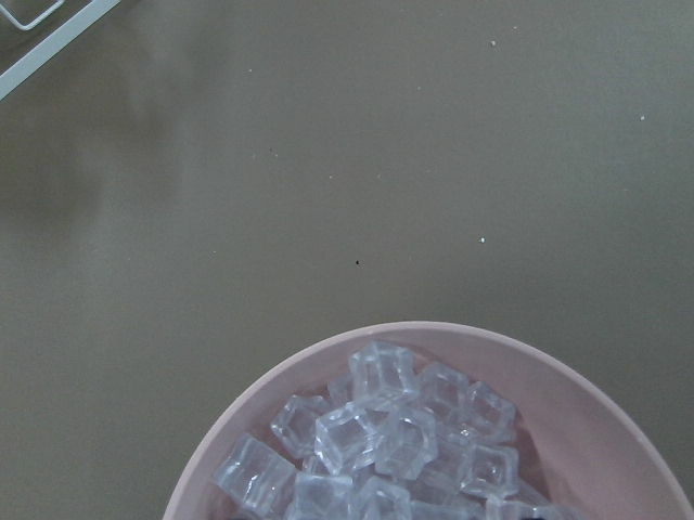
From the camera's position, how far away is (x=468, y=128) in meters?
0.35

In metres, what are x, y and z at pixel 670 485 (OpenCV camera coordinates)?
(0.115, 0.080, 0.179)

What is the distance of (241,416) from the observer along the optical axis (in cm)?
20.4

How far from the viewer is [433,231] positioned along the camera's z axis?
32.4 cm

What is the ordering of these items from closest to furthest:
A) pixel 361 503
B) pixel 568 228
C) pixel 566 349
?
1. pixel 361 503
2. pixel 566 349
3. pixel 568 228

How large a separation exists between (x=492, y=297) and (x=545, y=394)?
0.10 meters

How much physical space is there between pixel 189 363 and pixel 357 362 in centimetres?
12.8

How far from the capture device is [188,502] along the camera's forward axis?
194mm

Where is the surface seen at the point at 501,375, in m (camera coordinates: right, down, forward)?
(0.068, 0.050, 0.222)

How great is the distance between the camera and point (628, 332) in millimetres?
299

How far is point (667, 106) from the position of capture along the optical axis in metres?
0.35

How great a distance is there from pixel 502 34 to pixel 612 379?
0.26m

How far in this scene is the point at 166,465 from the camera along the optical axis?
28.1 centimetres

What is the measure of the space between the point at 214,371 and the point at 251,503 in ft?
0.33

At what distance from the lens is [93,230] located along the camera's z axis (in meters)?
0.33

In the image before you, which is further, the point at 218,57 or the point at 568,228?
the point at 218,57

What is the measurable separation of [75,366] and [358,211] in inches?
7.76

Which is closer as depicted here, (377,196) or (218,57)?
(377,196)

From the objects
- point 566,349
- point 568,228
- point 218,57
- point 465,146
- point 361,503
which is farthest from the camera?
point 218,57

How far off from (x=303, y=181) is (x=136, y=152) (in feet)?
0.39

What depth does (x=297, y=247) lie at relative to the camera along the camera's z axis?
32.3 cm

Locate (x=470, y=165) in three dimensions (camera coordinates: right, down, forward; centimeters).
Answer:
(8.3, -6.6, 34.0)

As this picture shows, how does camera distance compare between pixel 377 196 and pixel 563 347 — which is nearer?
pixel 563 347
